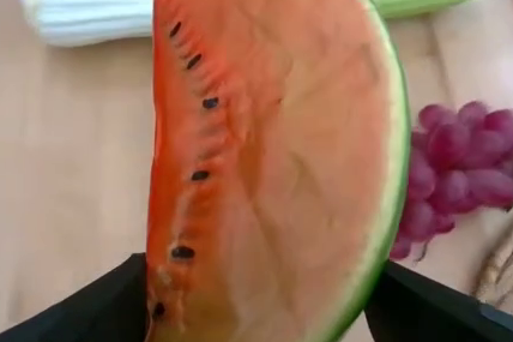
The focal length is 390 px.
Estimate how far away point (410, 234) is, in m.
0.197
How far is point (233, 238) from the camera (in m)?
0.083
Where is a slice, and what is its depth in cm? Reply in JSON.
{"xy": [283, 143], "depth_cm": 8.3}
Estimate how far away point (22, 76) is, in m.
0.237
